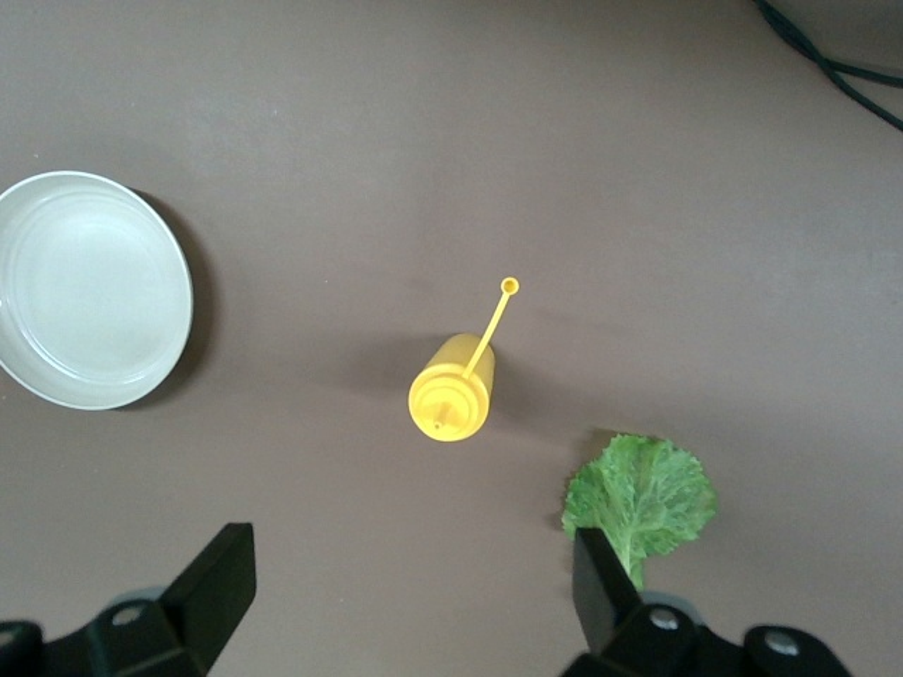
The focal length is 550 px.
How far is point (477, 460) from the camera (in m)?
0.47
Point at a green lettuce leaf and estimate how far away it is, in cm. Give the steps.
Position in the image: (642, 498)
Edge pixels: (594, 459), (680, 545)
Size in pixels = √((680 − 594)² + (545 − 459)²) = 122 px
Physical size ≈ 10.3 cm
Distance from the camera = focal length × physical size / size in pixels = 550 × 10.3 / 122 = 46.4 cm
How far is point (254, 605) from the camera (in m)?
0.51
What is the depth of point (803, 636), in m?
0.10
